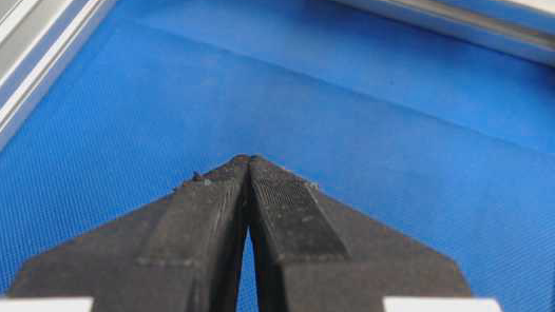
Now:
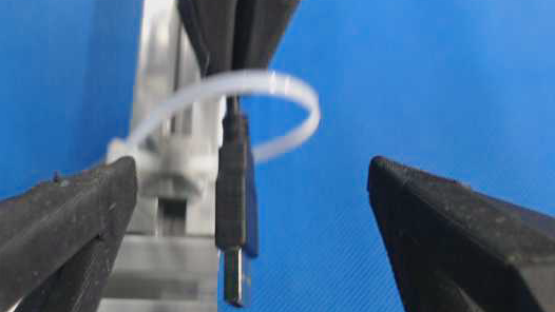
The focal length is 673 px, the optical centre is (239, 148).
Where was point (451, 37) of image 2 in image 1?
out of view
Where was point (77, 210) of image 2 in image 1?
on the gripper
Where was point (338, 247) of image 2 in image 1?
out of view
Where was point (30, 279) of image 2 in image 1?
on the gripper
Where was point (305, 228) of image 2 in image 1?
out of view
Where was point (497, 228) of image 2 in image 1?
on the gripper
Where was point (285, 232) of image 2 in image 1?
out of view
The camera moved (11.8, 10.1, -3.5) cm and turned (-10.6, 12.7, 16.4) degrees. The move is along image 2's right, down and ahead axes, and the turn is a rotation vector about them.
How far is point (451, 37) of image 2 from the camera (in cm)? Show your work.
Same point in image 1: out of view, so can't triangulate
Depth by eye ≈ 26.8 cm
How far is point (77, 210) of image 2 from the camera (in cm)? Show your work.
Same point in image 1: it moves with the camera, so can't triangulate
Depth by eye ≈ 11.5 cm
